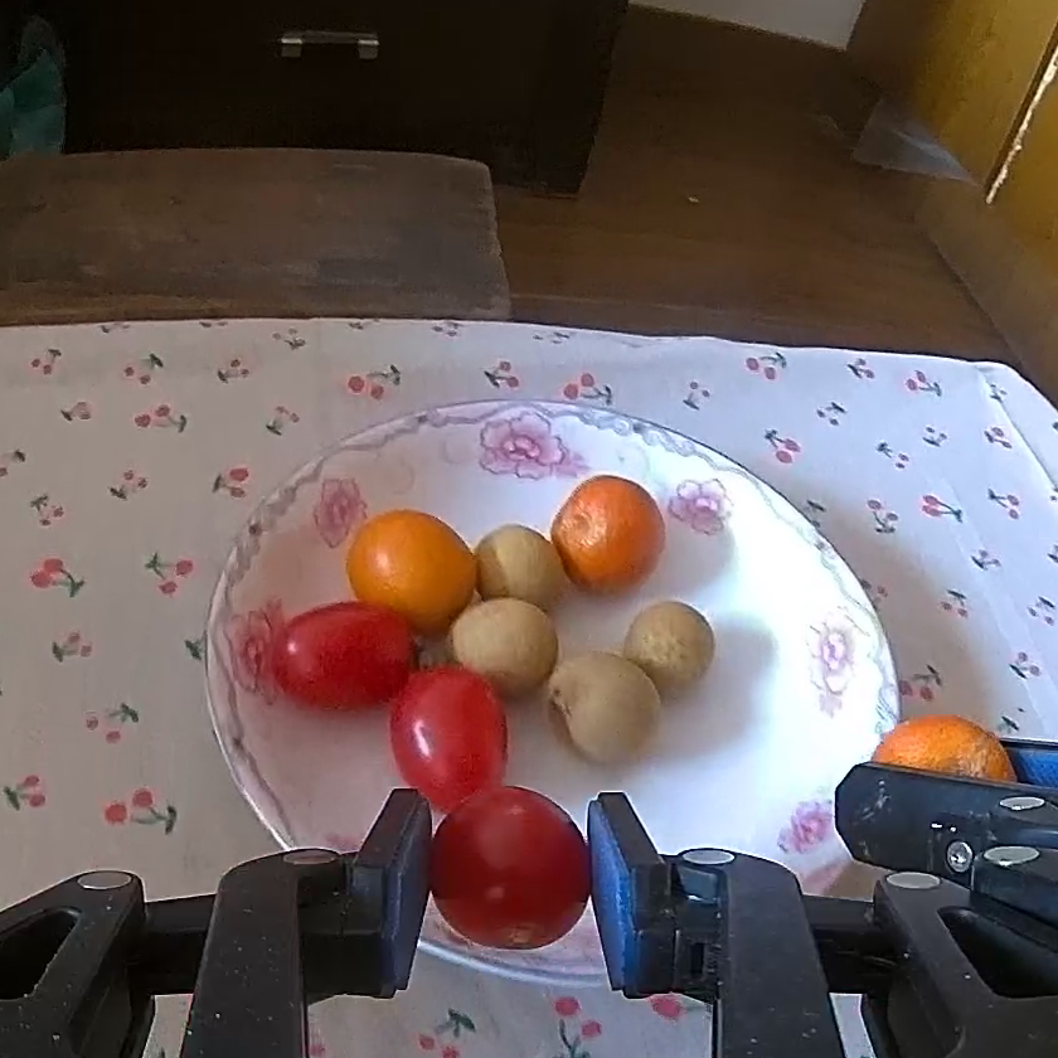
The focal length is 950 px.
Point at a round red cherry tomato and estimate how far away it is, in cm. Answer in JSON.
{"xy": [510, 863], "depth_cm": 13.6}
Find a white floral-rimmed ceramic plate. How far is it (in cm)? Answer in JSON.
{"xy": [797, 693], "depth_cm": 26.6}
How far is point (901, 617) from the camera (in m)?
0.309
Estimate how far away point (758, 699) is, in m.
0.269
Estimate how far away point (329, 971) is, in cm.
10.1
